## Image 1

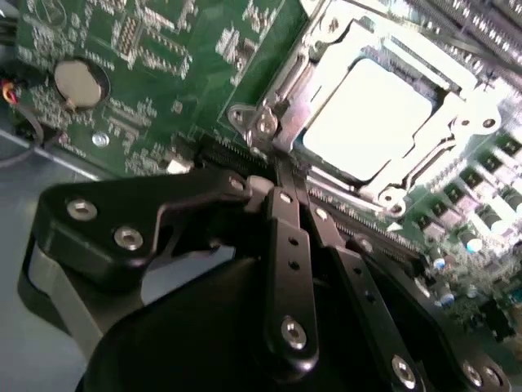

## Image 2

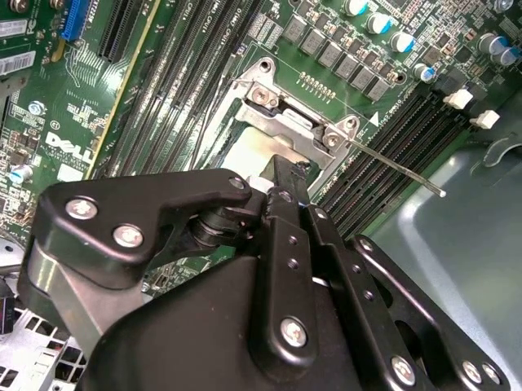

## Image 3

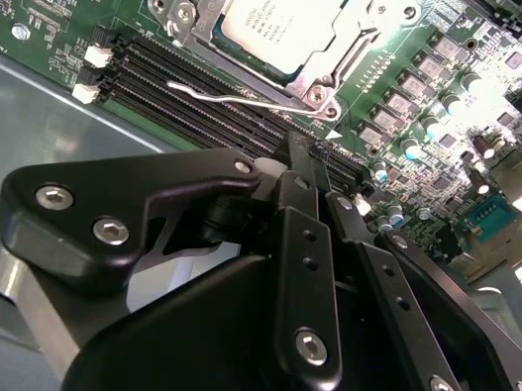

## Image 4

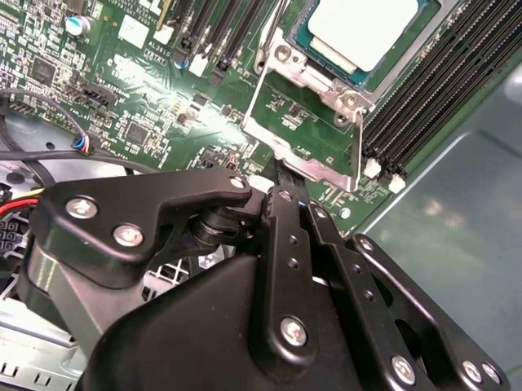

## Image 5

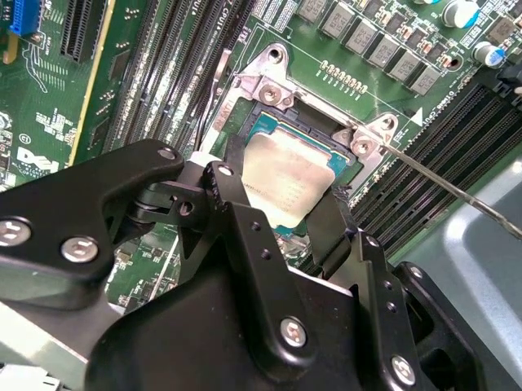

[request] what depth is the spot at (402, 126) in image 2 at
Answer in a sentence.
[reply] The image puts the spot at (402, 126) in image 2 at a depth of 0.176 m.
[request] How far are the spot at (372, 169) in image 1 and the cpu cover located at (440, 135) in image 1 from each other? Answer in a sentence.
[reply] The vector from the spot at (372, 169) in image 1 to the cpu cover located at (440, 135) in image 1 has a length of 0.031 m.
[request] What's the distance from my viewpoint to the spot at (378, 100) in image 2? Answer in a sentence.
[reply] The camera's distance to the spot at (378, 100) in image 2 comes out to 0.170 m.
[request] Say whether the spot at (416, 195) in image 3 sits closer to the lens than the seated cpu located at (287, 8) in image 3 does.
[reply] No.
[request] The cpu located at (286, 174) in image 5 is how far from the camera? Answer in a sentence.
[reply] The cpu located at (286, 174) in image 5 sits 0.143 m from the camera.
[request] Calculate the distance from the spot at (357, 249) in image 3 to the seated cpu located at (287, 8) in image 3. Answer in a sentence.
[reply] The distance separating the spot at (357, 249) in image 3 and the seated cpu located at (287, 8) in image 3 is roughly 0.110 m.
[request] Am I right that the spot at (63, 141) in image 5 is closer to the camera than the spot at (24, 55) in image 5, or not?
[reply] No.
